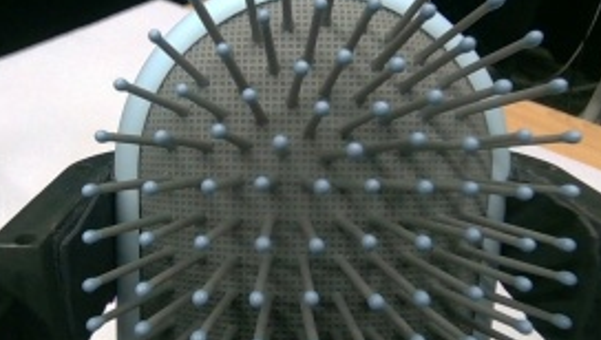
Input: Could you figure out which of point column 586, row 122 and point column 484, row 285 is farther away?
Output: point column 586, row 122
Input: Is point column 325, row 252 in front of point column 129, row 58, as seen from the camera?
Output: yes
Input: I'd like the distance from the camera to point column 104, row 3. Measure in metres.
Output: 1.241
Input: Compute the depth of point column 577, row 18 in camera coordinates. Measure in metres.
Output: 1.522
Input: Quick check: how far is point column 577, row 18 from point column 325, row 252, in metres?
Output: 1.730
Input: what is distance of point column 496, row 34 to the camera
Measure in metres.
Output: 1.577
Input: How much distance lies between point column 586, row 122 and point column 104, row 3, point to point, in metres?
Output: 1.183
